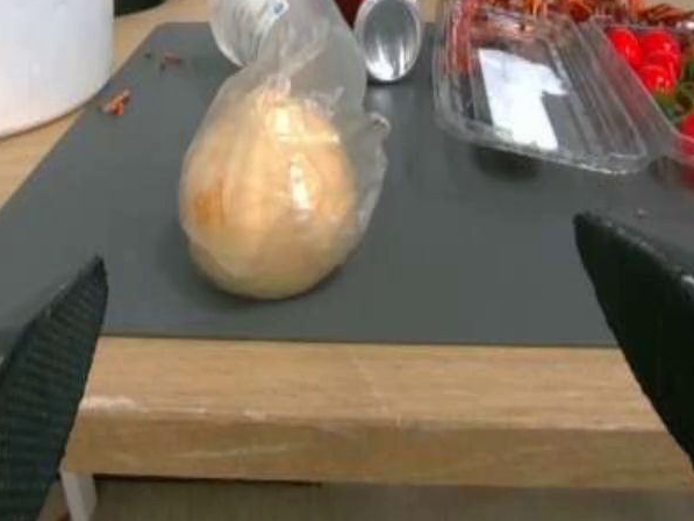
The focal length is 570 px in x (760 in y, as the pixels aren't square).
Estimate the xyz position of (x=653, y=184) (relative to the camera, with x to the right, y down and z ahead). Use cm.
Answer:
(15.5, -3.0, 30.3)

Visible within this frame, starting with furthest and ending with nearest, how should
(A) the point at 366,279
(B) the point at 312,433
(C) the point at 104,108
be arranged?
1. (C) the point at 104,108
2. (A) the point at 366,279
3. (B) the point at 312,433

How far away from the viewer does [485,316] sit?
231mm

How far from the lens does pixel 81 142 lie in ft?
1.125

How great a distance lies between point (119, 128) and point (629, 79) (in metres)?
0.317

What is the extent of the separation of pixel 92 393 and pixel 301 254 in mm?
85

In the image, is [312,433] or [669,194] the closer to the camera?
[312,433]

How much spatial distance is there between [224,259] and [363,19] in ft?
0.761

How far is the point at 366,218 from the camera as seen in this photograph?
24.6 cm

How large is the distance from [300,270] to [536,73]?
9.46 inches

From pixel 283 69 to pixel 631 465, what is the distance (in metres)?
0.164

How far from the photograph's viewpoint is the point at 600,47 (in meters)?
0.394

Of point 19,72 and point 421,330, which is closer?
point 421,330

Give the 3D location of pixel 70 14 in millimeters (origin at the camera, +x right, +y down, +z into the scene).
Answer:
(-181, -120, 346)

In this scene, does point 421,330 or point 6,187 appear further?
point 6,187

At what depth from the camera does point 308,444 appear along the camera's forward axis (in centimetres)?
19.3

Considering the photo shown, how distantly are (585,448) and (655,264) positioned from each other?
108 millimetres

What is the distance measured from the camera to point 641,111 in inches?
12.55

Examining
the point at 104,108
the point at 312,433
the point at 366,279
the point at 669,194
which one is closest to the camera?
the point at 312,433

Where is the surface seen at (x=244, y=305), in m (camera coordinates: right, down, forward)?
(-0.042, 0.014, 0.230)

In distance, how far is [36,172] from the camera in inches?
12.20

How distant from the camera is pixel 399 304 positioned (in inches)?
9.25

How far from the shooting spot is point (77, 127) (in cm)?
35.8
